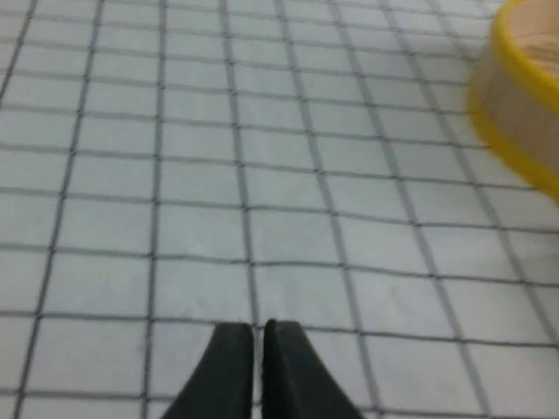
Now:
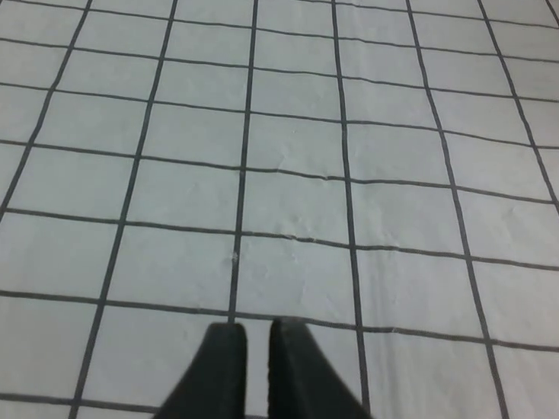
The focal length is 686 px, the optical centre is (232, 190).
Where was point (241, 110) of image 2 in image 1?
[147, 201]
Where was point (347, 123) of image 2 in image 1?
[247, 209]
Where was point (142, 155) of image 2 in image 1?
[51, 251]
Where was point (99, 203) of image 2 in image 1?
[9, 302]
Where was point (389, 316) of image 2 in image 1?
hidden
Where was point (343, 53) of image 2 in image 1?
[243, 141]
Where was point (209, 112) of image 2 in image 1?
[117, 204]
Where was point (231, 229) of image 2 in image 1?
[140, 321]
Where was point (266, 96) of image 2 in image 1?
[171, 186]
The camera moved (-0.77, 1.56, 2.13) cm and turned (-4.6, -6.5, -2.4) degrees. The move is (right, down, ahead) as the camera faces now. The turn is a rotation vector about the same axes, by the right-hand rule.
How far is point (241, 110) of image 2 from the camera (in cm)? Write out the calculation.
Match in image 1: (147, 201)
Lens distortion: small
With the camera's turn undone = (147, 201) rotated by (4.6, 6.5, 2.4) degrees = (226, 144)
Shift in y = 144 − 110 = 34 px
Pixels from centre = 144 − 190 = -46 px
Depth = (focal length × move down − pixels from centre × move ahead) ÷ shift = (686 × 1.56 − (-46) × 2.13) ÷ 34 = (1070.16 − (-97.98)) ÷ 34 = 1168.14 ÷ 34 = 34.4 cm
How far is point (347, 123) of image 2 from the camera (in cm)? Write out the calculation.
Match in image 1: (247, 209)
Lens distortion: small
With the camera's turn undone = (247, 209) rotated by (4.6, 6.5, 2.4) degrees = (326, 156)
Shift in y = 156 − 123 = 33 px
Pixels from centre = 156 − 190 = -34 px
Depth = (focal length × move down − pixels from centre × move ahead) ÷ shift = (686 × 1.56 − (-34) × 2.13) ÷ 33 = (1070.16 − (-72.42)) ÷ 33 = 1142.58 ÷ 33 = 34.6 cm
